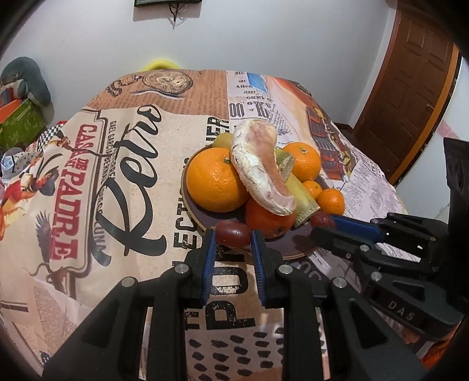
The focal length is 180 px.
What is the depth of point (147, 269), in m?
0.137
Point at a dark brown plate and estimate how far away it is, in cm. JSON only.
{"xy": [293, 245], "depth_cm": 16.5}
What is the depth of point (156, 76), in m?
0.365
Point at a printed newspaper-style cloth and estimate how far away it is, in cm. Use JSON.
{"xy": [117, 190], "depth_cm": 17.8}
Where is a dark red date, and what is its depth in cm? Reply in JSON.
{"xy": [233, 233], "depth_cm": 12.1}
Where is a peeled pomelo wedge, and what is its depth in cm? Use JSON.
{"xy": [259, 164], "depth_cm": 14.2}
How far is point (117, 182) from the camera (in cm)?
18.4
